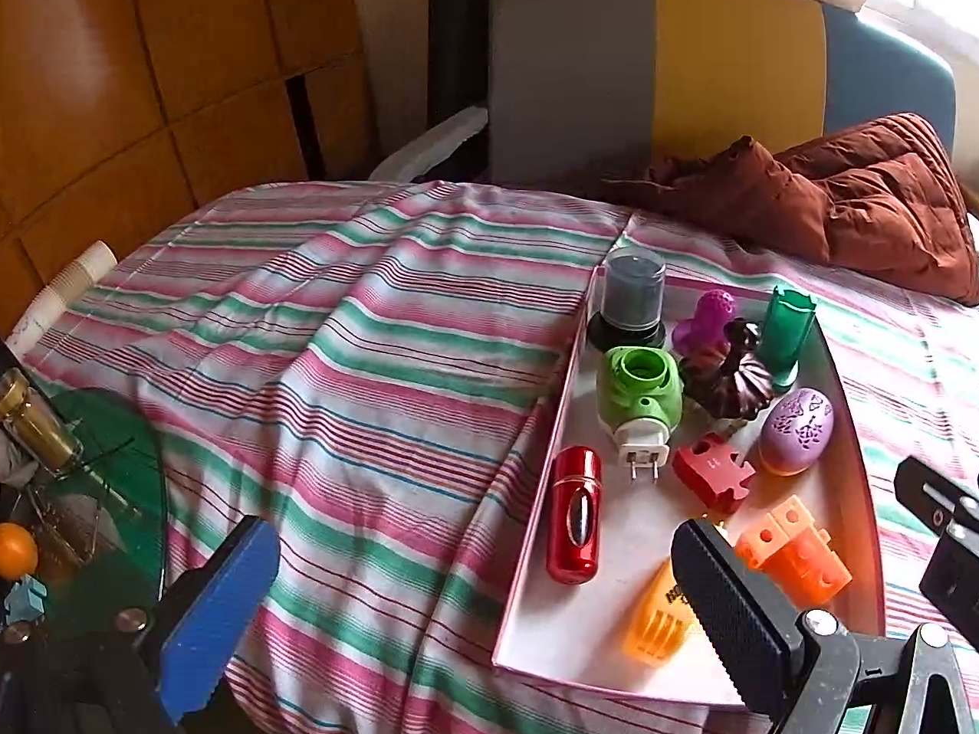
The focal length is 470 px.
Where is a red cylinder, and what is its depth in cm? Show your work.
Location: (574, 521)
Opposite edges: (549, 513), (600, 516)
Size in pixels = √((600 - 549)² + (516 - 513)²) = 51 px
Physical size ≈ 2.5 cm
Depth = focal length · physical size / size in pixels = 470 · 2.5 / 51 = 23.0 cm
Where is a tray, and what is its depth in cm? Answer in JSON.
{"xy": [561, 635], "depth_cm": 19.7}
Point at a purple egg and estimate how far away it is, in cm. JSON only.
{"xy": [795, 434], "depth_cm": 22.5}
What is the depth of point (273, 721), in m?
0.178
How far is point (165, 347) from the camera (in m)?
0.403
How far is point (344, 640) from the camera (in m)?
0.203
